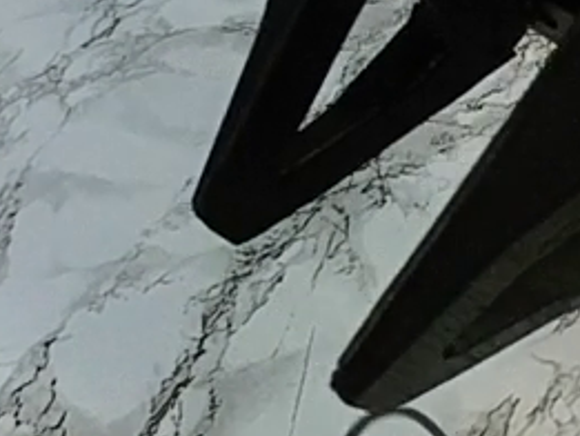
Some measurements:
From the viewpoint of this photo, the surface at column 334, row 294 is 31 cm away.
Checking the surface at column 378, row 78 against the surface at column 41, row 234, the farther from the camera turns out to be the surface at column 41, row 234.
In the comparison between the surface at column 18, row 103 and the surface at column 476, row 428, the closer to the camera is the surface at column 476, row 428.
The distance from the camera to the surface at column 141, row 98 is 35 cm.
